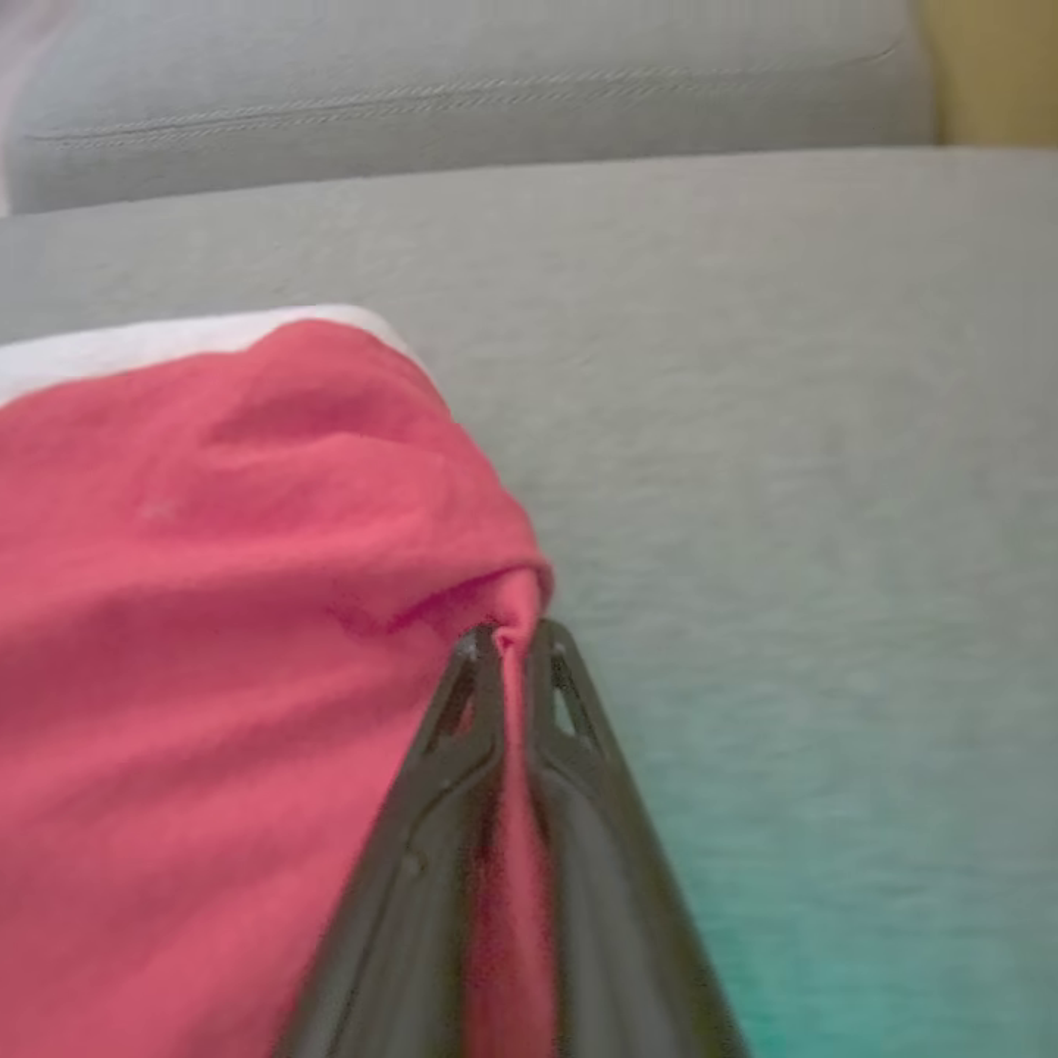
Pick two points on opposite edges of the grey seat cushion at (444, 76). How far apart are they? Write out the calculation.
Real size ≈ 53.1 cm
Endpoints: (17, 110), (918, 40)
Size in the image = √((918 − 17)² + (110 − 40)²) = 904 px
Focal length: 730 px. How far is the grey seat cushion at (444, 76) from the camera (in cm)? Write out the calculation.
Depth = focal length × real size ÷ size in the image = 730 × 53.1 ÷ 904 = 42.9 cm
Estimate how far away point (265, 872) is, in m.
0.11
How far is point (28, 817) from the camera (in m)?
0.12
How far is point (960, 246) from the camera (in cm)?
22.2
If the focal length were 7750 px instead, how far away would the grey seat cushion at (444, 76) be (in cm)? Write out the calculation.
Depth = focal length × real size ÷ size in the image = 7750 × 53.1 ÷ 904 = 455.2 cm
